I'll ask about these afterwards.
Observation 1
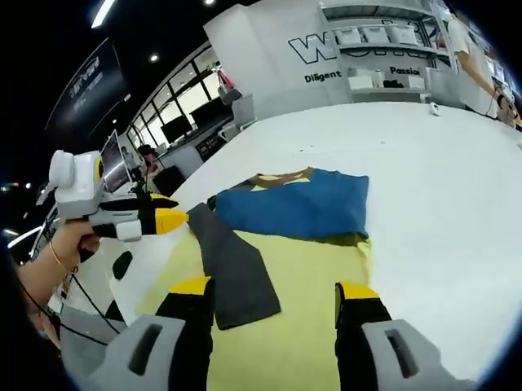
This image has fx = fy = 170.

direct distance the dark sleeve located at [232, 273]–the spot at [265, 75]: 266.2 centimetres
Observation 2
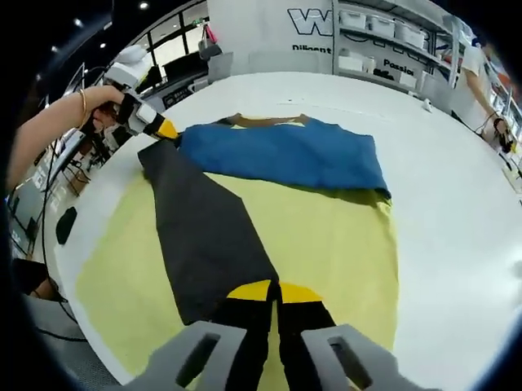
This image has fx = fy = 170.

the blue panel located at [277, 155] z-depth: 20.9 centimetres
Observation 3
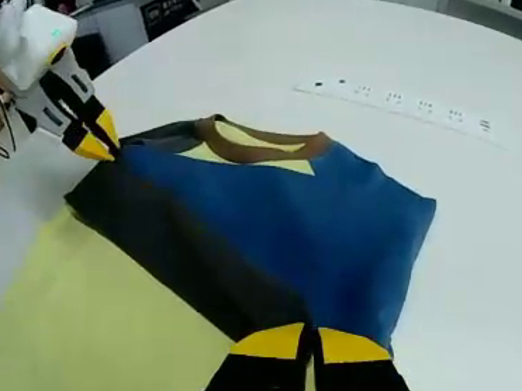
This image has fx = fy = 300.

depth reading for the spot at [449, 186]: 23.8 centimetres
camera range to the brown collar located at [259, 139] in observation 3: 30.5 centimetres
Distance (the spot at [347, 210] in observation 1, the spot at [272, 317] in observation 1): 17.2 centimetres
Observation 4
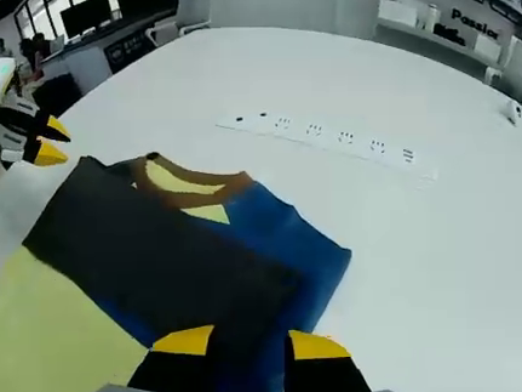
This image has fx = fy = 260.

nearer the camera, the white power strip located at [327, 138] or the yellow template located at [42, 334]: the yellow template
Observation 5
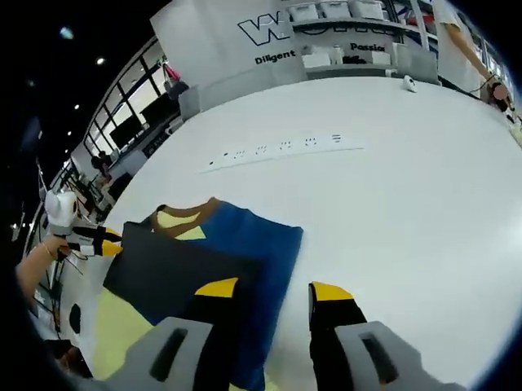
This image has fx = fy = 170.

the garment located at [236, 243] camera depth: 16.5 centimetres
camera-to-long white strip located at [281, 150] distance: 26.4 centimetres
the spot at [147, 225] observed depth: 24.4 centimetres
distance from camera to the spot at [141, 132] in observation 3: 33.6 centimetres
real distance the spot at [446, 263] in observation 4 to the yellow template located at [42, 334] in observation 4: 39.7 centimetres
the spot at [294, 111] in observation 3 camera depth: 34.0 centimetres
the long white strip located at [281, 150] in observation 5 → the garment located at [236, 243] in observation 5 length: 16.6 centimetres
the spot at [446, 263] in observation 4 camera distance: 18.9 centimetres
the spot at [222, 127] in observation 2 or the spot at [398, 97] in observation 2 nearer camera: the spot at [222, 127] in observation 2
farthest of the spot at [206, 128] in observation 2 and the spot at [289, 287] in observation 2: the spot at [206, 128] in observation 2
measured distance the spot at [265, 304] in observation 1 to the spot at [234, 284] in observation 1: 5.5 centimetres
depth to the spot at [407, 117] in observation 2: 33.2 centimetres
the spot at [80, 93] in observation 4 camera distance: 179.7 centimetres
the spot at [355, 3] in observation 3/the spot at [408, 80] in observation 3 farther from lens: the spot at [355, 3] in observation 3
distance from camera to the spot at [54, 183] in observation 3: 32.8 centimetres
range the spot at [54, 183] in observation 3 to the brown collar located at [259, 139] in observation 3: 28.3 centimetres
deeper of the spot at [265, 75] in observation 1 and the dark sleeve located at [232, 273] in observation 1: the spot at [265, 75] in observation 1
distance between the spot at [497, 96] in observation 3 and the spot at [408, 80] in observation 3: 15.2 centimetres
